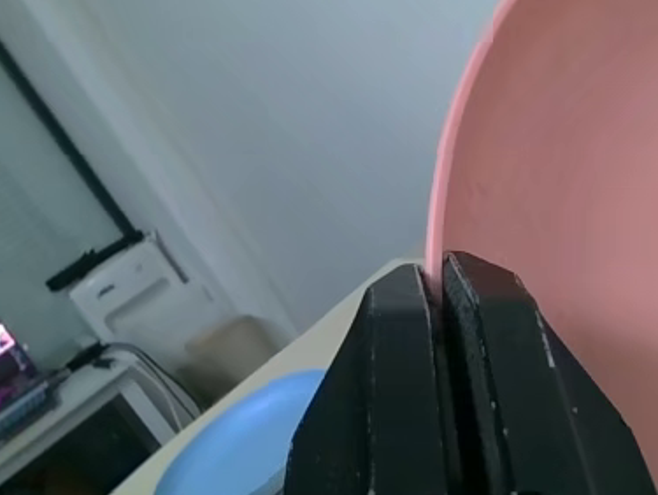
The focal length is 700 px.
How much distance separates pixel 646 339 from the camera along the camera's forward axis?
0.118 m

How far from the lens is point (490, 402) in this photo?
0.067 meters

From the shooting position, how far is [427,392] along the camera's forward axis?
67 millimetres

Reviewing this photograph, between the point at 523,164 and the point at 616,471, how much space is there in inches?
2.65

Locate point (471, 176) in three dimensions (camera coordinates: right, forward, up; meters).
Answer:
(0.023, 0.111, 0.011)

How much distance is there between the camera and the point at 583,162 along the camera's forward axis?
0.125m

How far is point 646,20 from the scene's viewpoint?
130 millimetres

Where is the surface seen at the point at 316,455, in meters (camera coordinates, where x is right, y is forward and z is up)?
(-0.001, 0.064, -0.019)

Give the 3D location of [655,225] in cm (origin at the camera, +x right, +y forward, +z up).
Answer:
(6.1, 12.6, 0.4)

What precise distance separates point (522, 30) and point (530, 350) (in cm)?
6.5

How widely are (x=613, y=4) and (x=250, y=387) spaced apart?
71.4cm

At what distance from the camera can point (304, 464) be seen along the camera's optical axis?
6.4 centimetres

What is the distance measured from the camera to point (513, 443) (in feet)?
0.204

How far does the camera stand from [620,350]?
0.117 m

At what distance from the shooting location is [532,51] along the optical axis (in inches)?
4.61
